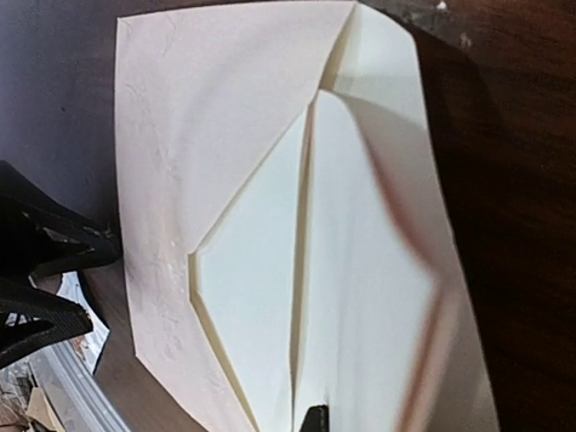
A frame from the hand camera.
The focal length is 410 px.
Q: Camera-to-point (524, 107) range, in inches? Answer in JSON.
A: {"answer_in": 2.2}
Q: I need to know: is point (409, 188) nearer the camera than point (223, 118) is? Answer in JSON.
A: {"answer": true}
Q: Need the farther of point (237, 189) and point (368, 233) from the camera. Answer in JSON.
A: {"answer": "point (237, 189)"}
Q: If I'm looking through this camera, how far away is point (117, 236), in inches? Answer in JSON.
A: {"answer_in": 6.9}
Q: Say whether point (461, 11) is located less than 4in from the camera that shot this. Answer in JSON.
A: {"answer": true}
